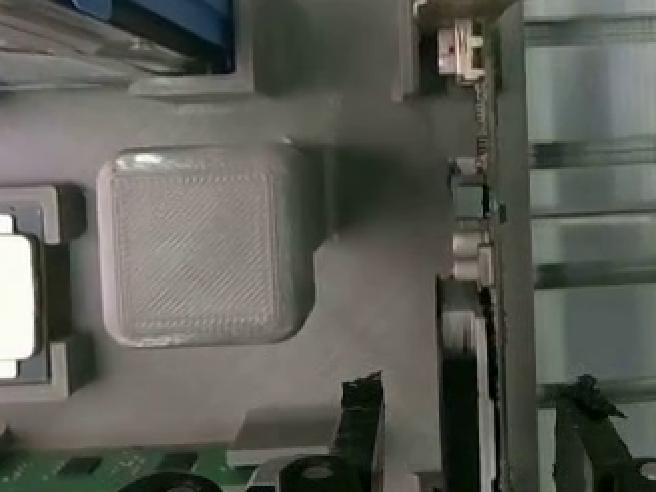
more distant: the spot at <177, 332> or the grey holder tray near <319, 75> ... the grey holder tray near <319, 75>
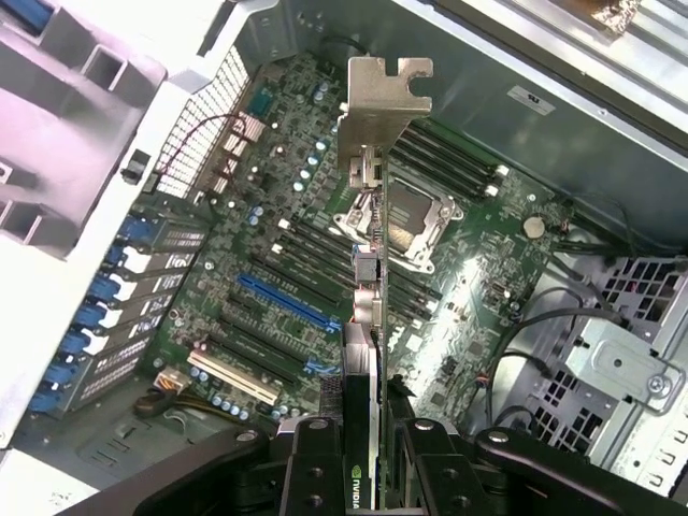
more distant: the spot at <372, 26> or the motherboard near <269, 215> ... the motherboard near <269, 215>
